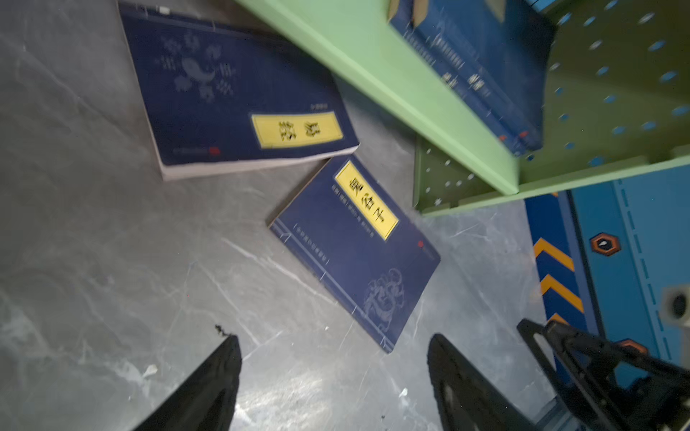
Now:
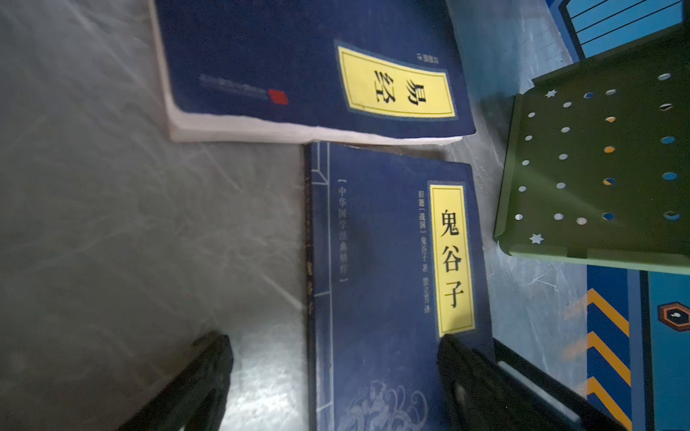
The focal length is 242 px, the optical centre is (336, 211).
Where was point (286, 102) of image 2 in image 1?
[219, 152]
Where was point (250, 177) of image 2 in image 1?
[208, 190]
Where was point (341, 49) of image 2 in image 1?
[253, 116]
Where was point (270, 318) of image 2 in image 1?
[230, 260]
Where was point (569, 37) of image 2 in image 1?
hidden
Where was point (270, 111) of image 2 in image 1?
[209, 156]
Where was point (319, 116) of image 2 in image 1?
[238, 152]
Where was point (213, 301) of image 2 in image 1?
[197, 252]
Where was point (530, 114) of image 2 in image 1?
hidden
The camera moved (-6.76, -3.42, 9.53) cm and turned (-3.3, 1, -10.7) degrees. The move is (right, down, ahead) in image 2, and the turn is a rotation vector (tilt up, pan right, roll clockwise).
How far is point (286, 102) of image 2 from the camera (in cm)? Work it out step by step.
Match in image 1: (219, 152)
Lens distortion: small
Corrected for the turn = (219, 152) rotated by (3.3, -1, 10.7) degrees = (226, 115)
Shift in x = 226 - 286 = -60 px
Pixels from centre = 226 - 336 = -110 px
Depth = (focal length * move right - pixels from centre * move ahead) / shift = (242 * (-6.76) - (-110) * 9.53) / (-60) = (-1635.92 - (-1048.3)) / (-60) = -587.62 / (-60) = 9.8 cm
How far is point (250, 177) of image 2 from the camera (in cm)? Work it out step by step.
Match in image 1: (208, 190)
Lens distortion: small
Corrected for the turn = (208, 190) rotated by (3.3, -1, 10.7) degrees = (209, 151)
Shift in x = 209 - 250 = -41 px
Pixels from centre = 209 - 336 = -127 px
Depth = (focal length * move right - pixels from centre * move ahead) / shift = (242 * (-6.76) - (-127) * 9.53) / (-41) = (-1635.92 - (-1210.31)) / (-41) = -425.61 / (-41) = 10.4 cm
